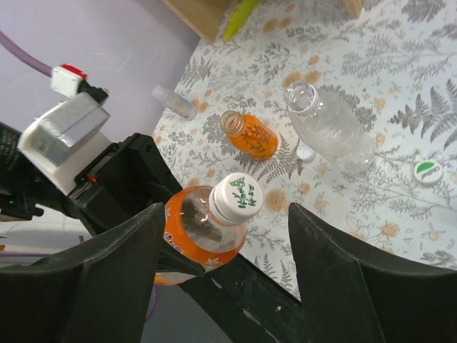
Input: The white cap @ (237, 196) width? Use cm. Answer in JSON.
Output: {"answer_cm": 3.5}
Input: To grasp the slim orange bottle @ (248, 133), what opening width is needed? Use cm. Answer in JSON.
Output: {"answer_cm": 5.9}
Input: I'm trying to tell which is farther from the camera, the white cap @ (237, 196) or the slim orange bottle @ (248, 133). Answer in JSON.
Output: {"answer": "slim orange bottle"}
Input: how far the white cap @ (237, 196) from the slim orange bottle @ (248, 133)
Use cm. Answer in JSON.
Output: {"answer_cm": 30.4}
